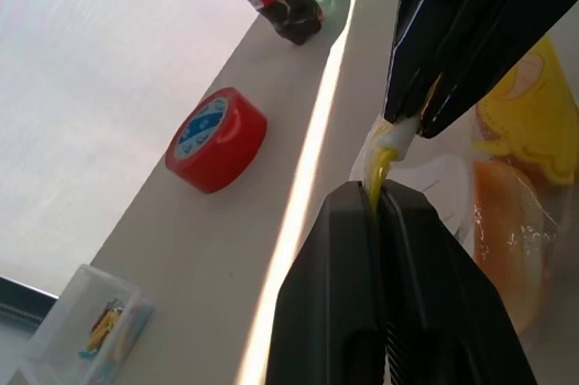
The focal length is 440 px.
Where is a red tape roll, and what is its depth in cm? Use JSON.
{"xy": [219, 140], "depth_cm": 43.2}
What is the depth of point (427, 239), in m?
0.07
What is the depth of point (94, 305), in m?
0.45
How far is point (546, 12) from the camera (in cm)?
7.8
